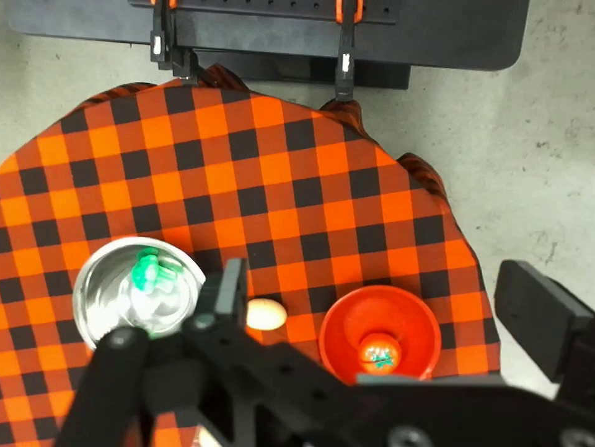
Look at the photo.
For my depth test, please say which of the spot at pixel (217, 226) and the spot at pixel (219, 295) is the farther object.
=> the spot at pixel (217, 226)
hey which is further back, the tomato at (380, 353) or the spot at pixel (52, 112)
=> the spot at pixel (52, 112)
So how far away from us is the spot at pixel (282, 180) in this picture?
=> about 65.1 cm
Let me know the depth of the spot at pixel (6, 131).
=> about 144.0 cm
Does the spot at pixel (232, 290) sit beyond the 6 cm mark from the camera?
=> yes
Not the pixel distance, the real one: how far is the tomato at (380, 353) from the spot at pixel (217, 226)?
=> about 29.9 cm
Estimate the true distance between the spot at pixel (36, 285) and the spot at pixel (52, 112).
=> about 91.5 cm
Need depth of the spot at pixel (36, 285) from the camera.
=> about 70.8 cm
